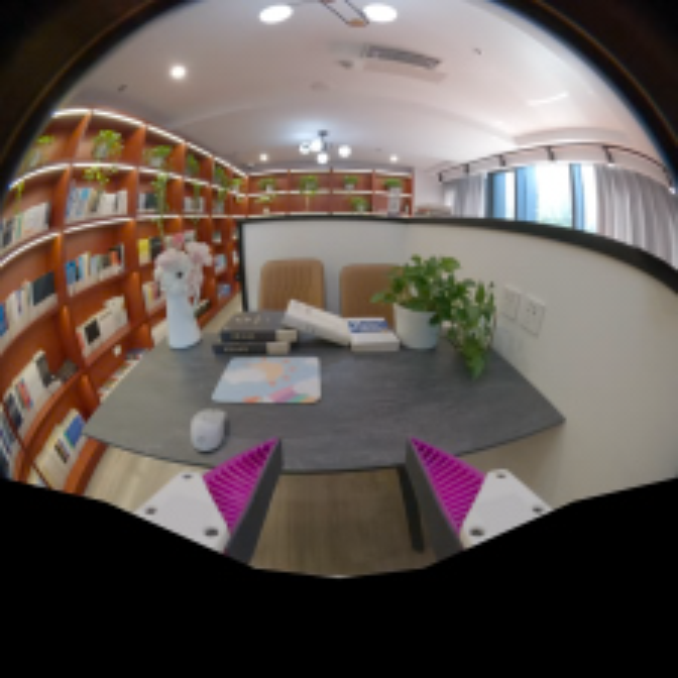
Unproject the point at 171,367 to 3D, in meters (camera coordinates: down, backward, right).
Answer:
(0.087, -0.659, -0.494)

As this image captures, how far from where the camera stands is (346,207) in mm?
4561

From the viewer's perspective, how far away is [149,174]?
1.49 metres

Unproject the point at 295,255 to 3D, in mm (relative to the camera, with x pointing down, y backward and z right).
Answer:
(-553, -1703, -299)

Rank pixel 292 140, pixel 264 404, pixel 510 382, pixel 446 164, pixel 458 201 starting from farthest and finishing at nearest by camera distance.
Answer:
pixel 458 201
pixel 446 164
pixel 292 140
pixel 510 382
pixel 264 404

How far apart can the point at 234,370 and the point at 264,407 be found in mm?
182

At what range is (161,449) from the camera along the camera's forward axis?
38.7 cm

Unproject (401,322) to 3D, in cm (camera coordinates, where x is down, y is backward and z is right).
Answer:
(-4.8, -78.0, 18.4)

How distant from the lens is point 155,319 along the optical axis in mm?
2254

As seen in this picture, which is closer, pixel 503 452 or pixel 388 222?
pixel 503 452

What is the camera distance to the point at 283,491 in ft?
3.62

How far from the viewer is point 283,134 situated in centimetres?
253.2

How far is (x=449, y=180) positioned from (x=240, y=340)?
4600mm

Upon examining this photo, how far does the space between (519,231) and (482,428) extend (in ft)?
1.85

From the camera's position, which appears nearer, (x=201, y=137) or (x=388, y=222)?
(x=388, y=222)

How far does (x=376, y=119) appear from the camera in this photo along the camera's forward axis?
2.06 metres

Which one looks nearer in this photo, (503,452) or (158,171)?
(503,452)

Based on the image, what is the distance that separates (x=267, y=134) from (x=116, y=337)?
9.306 ft

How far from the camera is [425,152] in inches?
120.17

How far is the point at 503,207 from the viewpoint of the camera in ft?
9.63

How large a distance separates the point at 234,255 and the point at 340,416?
14.999ft

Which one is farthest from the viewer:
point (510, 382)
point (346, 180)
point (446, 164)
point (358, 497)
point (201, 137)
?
point (346, 180)

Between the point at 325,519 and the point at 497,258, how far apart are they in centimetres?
124.5
